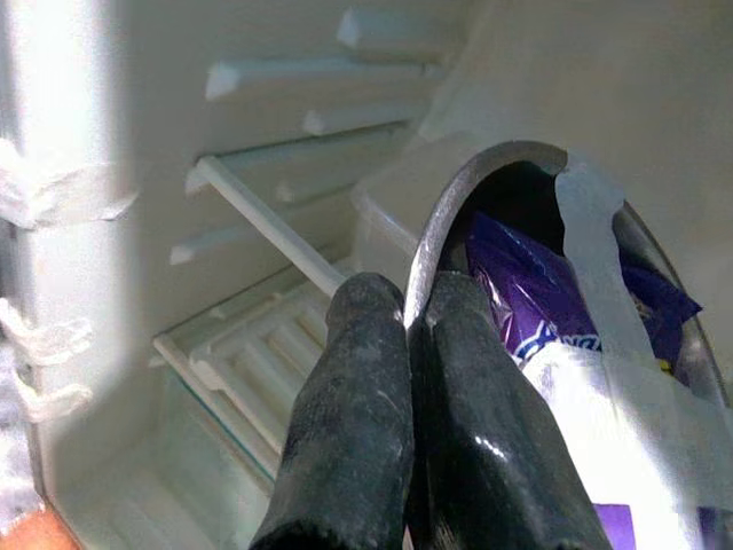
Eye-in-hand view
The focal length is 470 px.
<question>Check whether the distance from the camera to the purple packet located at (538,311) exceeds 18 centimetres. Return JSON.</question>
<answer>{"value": false}</answer>
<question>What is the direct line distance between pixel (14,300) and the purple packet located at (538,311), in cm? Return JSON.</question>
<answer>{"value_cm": 24.1}</answer>
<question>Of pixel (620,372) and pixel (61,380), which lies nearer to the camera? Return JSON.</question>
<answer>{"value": "pixel (620,372)"}</answer>
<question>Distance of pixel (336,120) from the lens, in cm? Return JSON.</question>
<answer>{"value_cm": 30.6}</answer>
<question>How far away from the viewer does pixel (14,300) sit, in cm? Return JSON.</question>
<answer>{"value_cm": 22.6}</answer>
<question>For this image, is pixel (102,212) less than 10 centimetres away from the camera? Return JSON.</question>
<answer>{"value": false}</answer>
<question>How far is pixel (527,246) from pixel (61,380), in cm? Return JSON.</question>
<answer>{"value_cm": 30.1}</answer>
